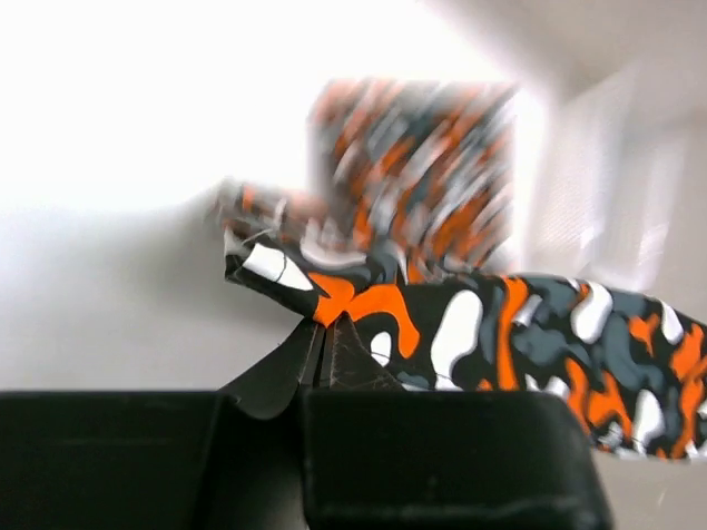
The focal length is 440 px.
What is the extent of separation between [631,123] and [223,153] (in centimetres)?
80.4

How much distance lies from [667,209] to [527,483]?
38.65 inches

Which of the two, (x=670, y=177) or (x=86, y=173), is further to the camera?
(x=670, y=177)

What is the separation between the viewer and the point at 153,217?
39.4 centimetres

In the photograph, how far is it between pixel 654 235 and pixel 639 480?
453 mm

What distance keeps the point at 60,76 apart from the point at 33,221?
0.117 m

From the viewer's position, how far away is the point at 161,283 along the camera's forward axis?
1.332ft

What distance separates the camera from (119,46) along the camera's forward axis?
0.361 m

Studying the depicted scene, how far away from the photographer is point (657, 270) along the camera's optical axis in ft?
2.712

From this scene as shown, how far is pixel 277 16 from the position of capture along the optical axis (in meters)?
0.439

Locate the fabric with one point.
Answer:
(364, 305)

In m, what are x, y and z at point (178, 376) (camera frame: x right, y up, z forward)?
(-0.173, -0.111, 0.426)

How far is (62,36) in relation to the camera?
1.108ft

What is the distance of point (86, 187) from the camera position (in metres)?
0.360

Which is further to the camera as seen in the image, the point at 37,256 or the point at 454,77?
the point at 454,77

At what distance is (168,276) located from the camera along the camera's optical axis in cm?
40.9

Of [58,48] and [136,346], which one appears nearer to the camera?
[58,48]

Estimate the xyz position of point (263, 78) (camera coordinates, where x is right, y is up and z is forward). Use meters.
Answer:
(-0.091, 0.188, 0.439)
